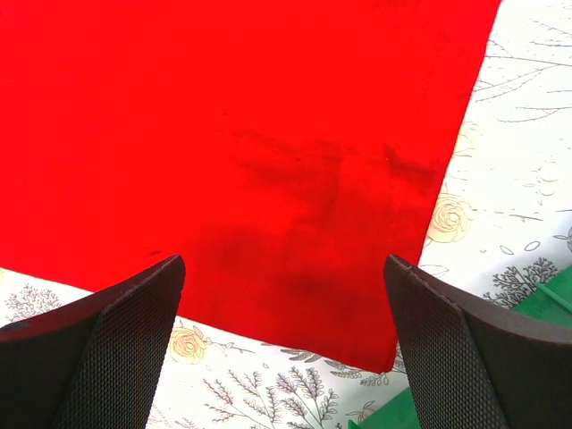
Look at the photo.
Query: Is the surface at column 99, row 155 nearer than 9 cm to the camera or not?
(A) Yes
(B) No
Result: (B)
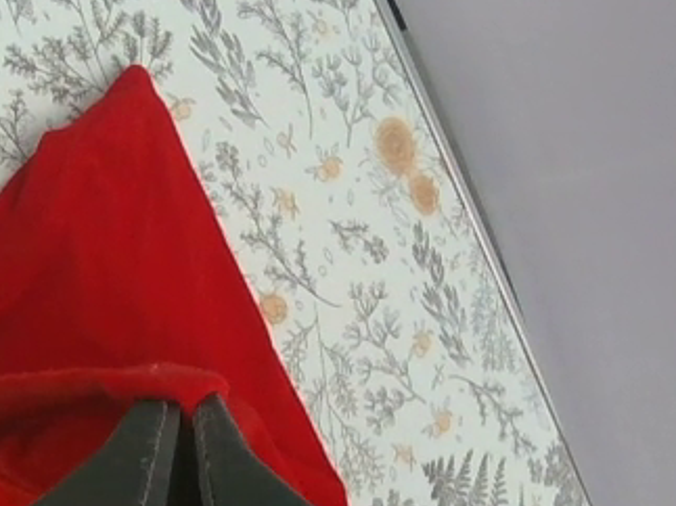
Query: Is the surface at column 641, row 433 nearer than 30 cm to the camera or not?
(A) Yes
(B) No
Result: (B)
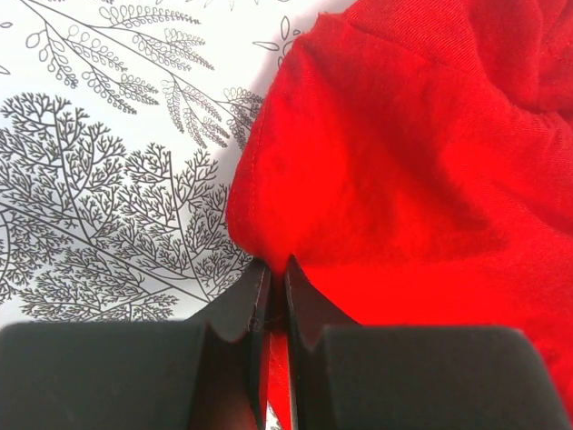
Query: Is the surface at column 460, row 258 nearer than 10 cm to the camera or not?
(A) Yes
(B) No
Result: (B)
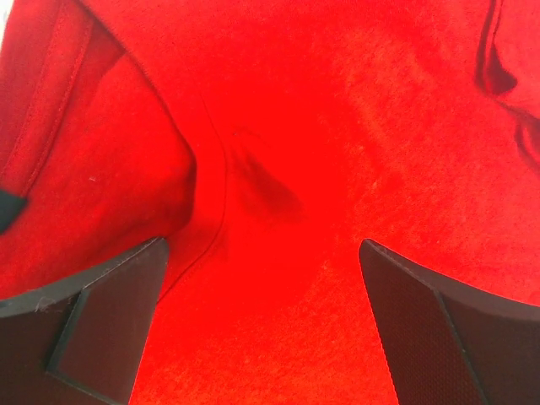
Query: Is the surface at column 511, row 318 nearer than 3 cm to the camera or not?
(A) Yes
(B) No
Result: (B)
